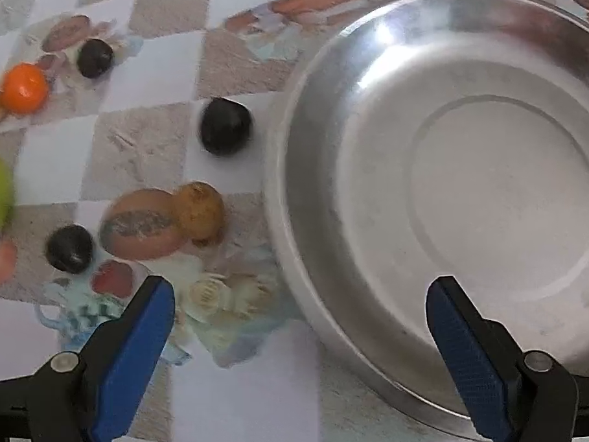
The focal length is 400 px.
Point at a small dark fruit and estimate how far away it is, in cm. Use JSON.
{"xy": [225, 127], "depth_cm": 19.4}
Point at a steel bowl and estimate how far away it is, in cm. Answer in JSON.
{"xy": [470, 133], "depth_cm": 19.8}
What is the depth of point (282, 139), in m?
0.171
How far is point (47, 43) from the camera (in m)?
0.279
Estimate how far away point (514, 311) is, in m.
0.156
